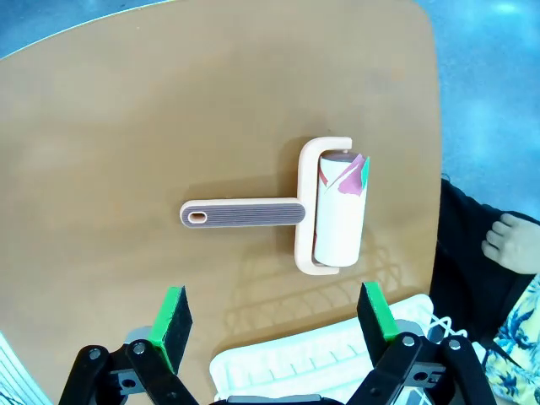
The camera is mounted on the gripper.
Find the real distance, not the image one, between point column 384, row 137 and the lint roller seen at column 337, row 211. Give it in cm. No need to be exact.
Approx. 11 cm.
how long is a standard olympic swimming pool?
it's 50 metres long.
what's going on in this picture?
a view from above shows a roller with a striped handle on a brown table, with black and green gripper fingers at the bottom, something white between them and a person's hand off to the right.
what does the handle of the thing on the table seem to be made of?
it looks like it's made of plastic.
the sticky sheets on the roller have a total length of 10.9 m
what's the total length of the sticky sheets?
10.9 m
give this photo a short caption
a lint roller lies on a tan tabletop in front of a robot gripper.
